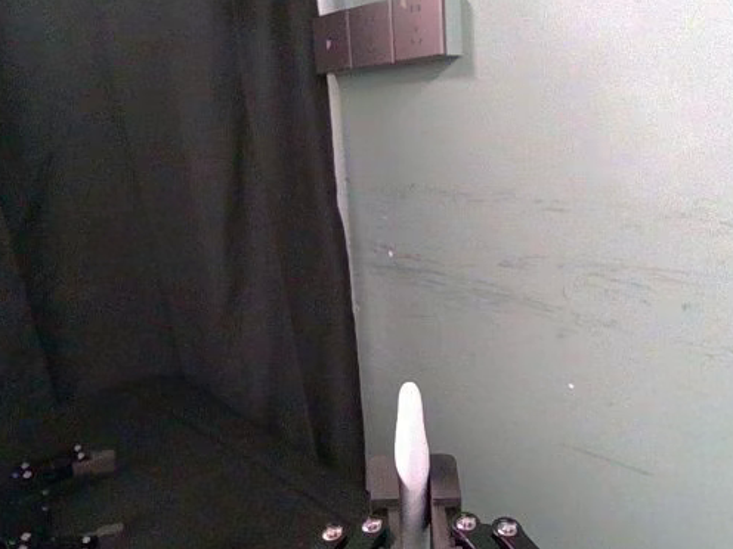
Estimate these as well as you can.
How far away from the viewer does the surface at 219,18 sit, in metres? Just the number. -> 0.867
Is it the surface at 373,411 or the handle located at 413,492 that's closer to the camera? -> handle located at 413,492
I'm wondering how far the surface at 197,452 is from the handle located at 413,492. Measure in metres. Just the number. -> 0.663
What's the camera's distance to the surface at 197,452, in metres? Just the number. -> 0.749
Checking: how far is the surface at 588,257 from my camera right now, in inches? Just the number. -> 28.1
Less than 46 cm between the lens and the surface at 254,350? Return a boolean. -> False
